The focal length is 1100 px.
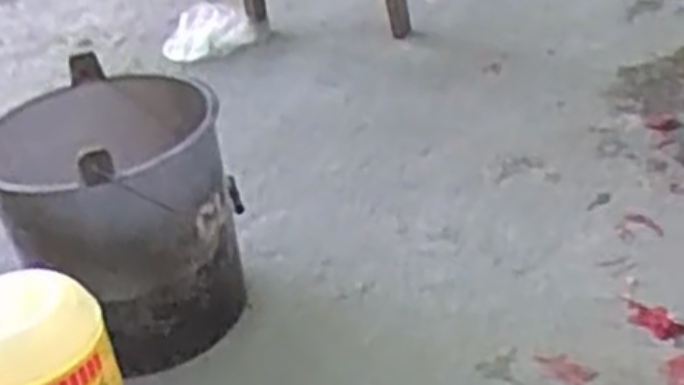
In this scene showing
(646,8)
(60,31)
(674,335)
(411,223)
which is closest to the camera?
(674,335)

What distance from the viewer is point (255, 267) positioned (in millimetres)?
1523

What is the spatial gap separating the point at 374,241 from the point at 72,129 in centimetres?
43.2

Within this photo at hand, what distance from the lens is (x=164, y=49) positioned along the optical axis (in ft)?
7.395

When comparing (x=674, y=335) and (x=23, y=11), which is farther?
(x=23, y=11)

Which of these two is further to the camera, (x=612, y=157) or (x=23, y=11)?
(x=23, y=11)

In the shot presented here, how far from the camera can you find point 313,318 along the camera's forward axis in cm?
142.5

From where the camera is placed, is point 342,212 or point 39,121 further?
point 342,212

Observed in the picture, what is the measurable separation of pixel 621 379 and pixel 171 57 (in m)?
1.296

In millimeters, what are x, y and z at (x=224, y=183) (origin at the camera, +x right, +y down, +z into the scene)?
(-146, -11, 1381)

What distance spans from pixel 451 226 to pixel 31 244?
0.554m

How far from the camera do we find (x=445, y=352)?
1320mm

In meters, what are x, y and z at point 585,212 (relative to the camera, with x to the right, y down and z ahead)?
(0.337, 0.028, 1.514)

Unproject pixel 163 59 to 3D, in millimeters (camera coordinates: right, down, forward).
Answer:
(-355, -266, 2217)

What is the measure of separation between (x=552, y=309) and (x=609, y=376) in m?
0.152

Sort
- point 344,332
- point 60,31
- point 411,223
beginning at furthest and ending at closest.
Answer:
point 60,31 → point 411,223 → point 344,332

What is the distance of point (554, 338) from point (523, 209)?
26.8cm

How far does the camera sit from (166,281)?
1311mm

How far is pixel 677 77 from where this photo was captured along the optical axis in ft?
5.992

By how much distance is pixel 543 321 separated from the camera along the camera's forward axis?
52.73 inches

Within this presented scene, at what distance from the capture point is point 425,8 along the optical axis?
222.3cm

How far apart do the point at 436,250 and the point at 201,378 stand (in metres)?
0.369

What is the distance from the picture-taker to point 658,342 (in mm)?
1256
